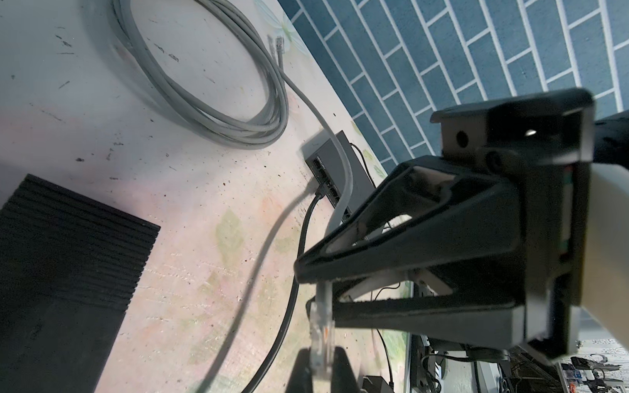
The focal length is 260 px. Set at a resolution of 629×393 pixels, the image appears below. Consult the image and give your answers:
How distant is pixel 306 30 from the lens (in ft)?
1.741

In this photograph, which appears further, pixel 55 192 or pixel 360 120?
pixel 360 120

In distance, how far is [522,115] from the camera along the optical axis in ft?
0.283

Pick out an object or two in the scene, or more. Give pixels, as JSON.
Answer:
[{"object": "loose clear plug", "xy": [277, 43]}]

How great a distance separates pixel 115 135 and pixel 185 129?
0.055 metres

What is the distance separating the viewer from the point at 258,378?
8.12 inches

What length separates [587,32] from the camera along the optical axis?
403mm

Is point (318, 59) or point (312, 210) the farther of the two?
point (318, 59)

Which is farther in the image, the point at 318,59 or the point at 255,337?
the point at 318,59

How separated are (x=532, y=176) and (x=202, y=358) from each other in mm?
221

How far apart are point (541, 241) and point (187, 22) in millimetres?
345

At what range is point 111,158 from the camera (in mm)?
191

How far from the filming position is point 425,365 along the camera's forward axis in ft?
1.357

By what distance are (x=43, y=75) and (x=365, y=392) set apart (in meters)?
0.393

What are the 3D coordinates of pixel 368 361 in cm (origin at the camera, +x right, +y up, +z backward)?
(7.1, -20.1, -32.7)

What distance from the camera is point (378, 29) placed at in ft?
1.600

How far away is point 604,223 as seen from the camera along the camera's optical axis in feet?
0.245

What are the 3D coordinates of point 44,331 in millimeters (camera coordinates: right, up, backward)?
(-127, -59, -121)
